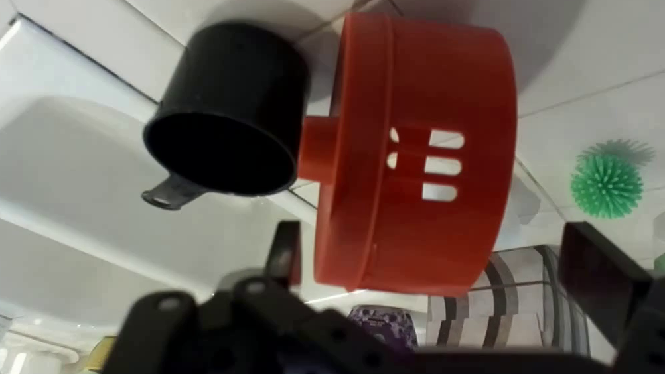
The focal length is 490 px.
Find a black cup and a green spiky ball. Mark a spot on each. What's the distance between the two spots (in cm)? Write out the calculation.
Black cup: at (221, 132), depth: about 26.9 cm
Green spiky ball: at (604, 178), depth: about 28.7 cm
Offset across the image: about 22.2 cm
Depth offset = 28.7 - 26.9 = 1.8 cm
Straight-line distance = sqrt(offset across the image^2 + depth offset^2) = sqrt(22.2^2 + 1.8^2) = 22.3 cm
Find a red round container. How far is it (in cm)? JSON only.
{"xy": [425, 77], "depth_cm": 17.2}
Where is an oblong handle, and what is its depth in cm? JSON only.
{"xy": [177, 191], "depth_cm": 28.7}
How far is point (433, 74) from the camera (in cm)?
17.2
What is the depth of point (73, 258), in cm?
91.1
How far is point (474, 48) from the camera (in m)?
0.179
